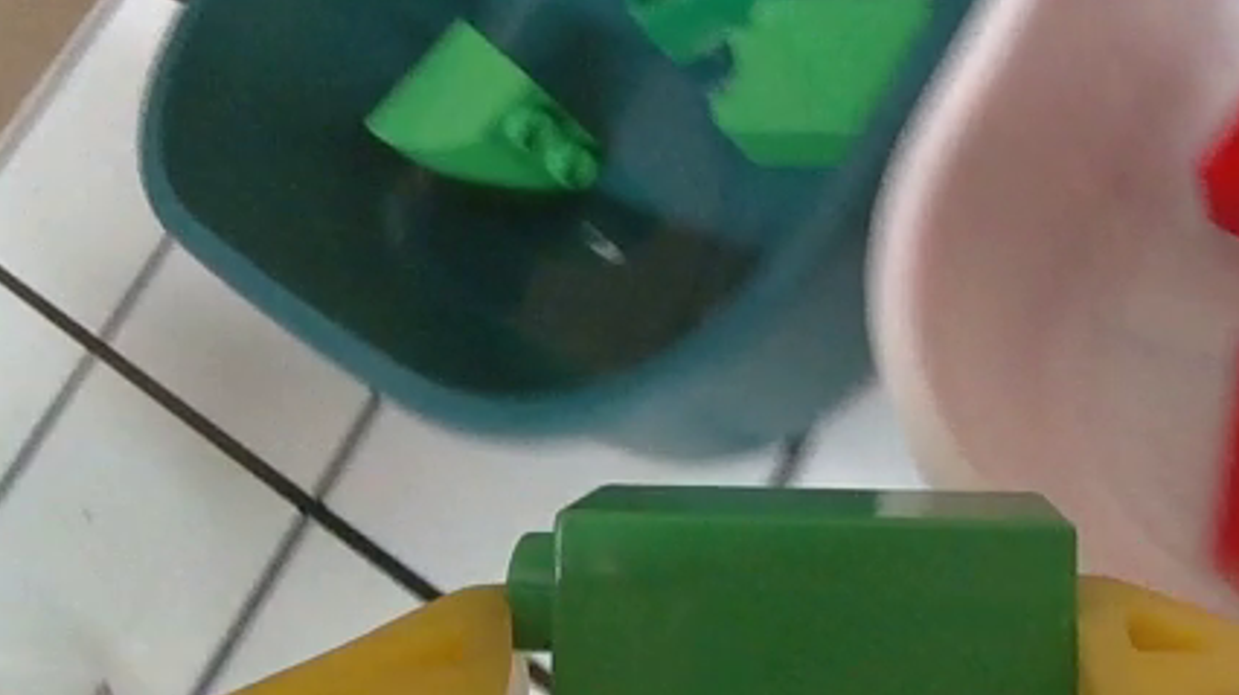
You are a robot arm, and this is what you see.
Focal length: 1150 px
### After rotating the image 180 degrees, does the green lego @ (812, 684) appear to the left of the green face brick @ (469, 117)?
Yes

### Would moving the gripper rightward in the image take it from the green lego @ (812, 684) toward the green face brick @ (469, 117)?
No

### Consider two claims. First: the green lego @ (812, 684) is farther from the lens than the green face brick @ (469, 117). Second: the green face brick @ (469, 117) is farther from the lens than the green lego @ (812, 684). Which one is correct, the first claim or the second claim?
The second claim

